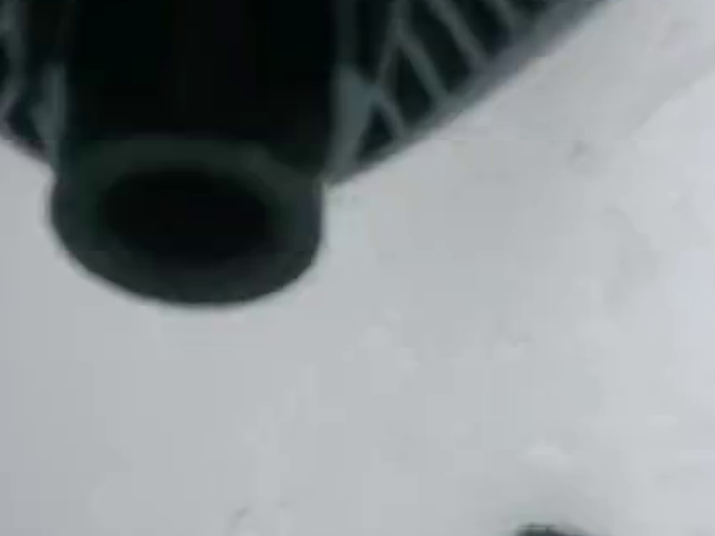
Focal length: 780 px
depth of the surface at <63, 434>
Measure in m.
From the lens, the surface at <63, 434> is about 0.282 metres away.
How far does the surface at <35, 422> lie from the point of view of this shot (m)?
In this image, the depth of the surface at <35, 422> is roughly 0.285 metres.
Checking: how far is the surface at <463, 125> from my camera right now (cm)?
From the viewpoint of this photo, the surface at <463, 125> is 26.8 centimetres away.
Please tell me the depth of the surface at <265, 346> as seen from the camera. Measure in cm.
The z-distance from the camera to the surface at <265, 346> is 27.4 centimetres.
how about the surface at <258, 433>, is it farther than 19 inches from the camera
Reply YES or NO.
NO.
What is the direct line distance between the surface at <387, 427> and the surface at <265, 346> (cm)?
A string stretched from the surface at <387, 427> to the surface at <265, 346> would measure 5.1 centimetres.
